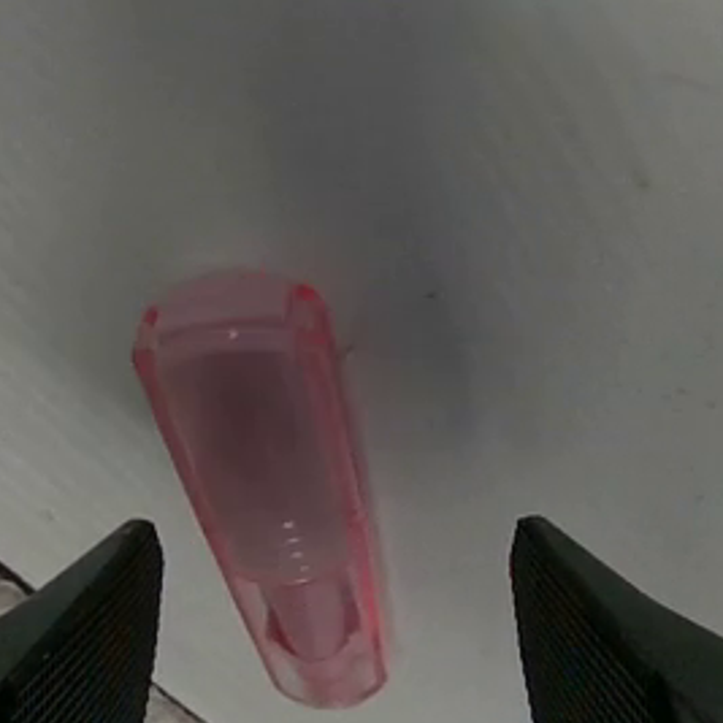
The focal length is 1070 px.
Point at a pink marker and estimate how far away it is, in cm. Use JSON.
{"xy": [266, 488], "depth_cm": 15.5}
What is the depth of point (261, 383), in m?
0.14
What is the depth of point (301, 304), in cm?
14.6
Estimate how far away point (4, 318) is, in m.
0.15
